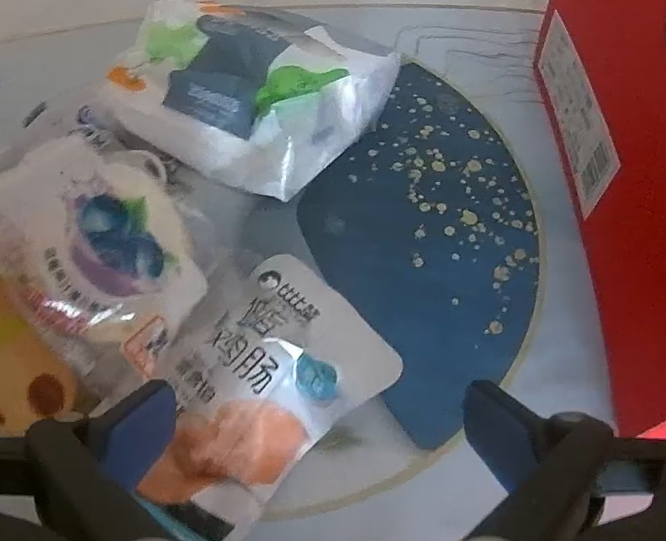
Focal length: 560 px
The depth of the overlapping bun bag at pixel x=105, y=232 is 0.163 m.
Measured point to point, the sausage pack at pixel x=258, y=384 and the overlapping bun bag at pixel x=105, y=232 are 0.068 m apart.
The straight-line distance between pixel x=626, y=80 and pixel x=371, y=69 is 0.106 m.
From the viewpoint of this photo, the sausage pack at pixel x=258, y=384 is 0.179 m away.
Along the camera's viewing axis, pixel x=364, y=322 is 0.192 m out.
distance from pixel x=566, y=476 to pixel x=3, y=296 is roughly 0.168 m
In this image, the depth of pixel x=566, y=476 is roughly 0.073 m.
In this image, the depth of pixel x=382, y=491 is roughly 0.179 m.
